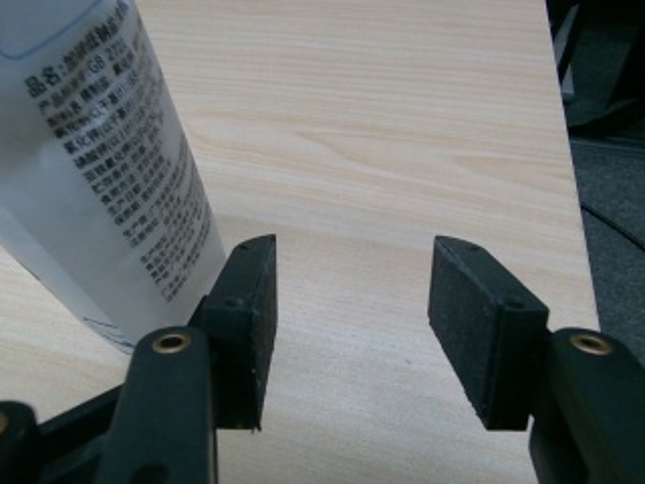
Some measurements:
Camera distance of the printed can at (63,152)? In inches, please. 3.0
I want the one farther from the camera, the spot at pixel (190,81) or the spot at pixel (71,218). spot at pixel (190,81)
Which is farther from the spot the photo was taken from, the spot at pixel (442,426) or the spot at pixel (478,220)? spot at pixel (478,220)
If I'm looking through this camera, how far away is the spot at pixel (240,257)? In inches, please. 3.5
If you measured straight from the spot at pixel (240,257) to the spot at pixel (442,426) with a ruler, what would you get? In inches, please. 3.7
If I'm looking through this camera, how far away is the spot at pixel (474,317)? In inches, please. 3.1
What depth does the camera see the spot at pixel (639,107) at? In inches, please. 43.2
